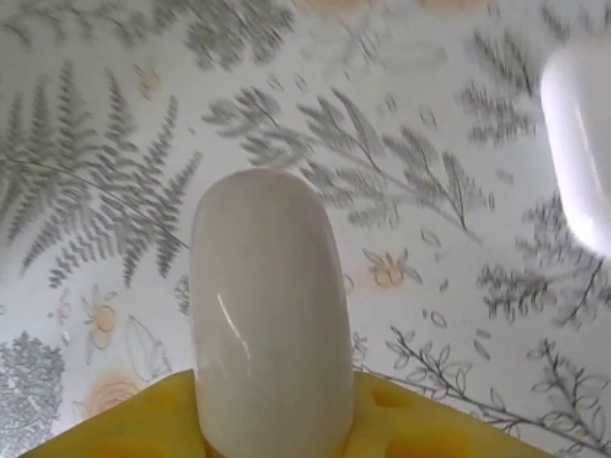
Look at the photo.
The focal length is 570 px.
Is the white pebble-shaped charging case at (270, 323) less than 0.04 metres out from the lens? Return a boolean. false
Seen from the camera, which is farther off, the surface at (322, 61) or the surface at (253, 276)? the surface at (322, 61)
The surface at (411, 358) — depth? Round it. approximately 0.17 metres
Give me the depth of the surface at (456, 226). Round it. approximately 0.17 metres
distance camera the surface at (6, 129)
Round it. approximately 0.27 metres
Please compute the straight-line distance between the white pebble-shaped charging case at (270, 323) and the surface at (6, 129). Round it. approximately 0.26 metres
How far is it from the surface at (244, 416) over to the surface at (372, 232)? Round it. approximately 0.11 metres
